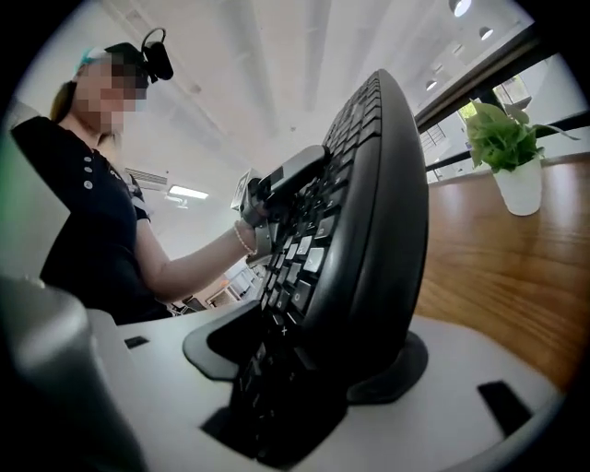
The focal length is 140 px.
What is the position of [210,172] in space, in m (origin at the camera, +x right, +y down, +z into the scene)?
(-2.300, -1.567, 3.147)

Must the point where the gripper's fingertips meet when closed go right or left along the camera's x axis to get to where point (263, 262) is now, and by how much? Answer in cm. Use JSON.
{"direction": "left", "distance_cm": 4.6}

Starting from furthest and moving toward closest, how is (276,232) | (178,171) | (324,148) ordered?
(178,171) > (276,232) > (324,148)

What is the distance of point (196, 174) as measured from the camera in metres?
2.866

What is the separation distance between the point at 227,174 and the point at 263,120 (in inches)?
69.48

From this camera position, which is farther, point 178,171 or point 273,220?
point 178,171

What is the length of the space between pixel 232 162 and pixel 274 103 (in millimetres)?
1850

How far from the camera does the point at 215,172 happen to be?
10.679 ft

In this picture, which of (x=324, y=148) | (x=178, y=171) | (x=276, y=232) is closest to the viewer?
(x=324, y=148)

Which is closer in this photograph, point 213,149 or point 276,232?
point 276,232

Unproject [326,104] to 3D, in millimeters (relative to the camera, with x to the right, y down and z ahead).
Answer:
(846, -3800, 3236)

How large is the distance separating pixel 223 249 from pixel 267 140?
14.123 feet

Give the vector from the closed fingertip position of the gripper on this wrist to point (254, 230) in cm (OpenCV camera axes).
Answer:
(-6.1, -5.5, 10.7)

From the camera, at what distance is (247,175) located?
0.210 metres

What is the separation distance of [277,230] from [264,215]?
29 millimetres

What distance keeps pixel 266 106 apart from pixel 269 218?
12.232 feet

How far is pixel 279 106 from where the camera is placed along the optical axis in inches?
105.72

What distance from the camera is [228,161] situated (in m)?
3.241

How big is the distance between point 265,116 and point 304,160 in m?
3.857

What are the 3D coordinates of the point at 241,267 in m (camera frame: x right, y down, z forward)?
(-1.816, 1.124, 4.171)

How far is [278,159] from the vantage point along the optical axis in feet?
13.202

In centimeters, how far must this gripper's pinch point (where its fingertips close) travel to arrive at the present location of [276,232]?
10.3

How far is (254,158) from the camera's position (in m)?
3.769

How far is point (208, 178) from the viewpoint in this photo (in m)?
3.244

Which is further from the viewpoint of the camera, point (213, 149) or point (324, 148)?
point (213, 149)

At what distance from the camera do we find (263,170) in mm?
4073
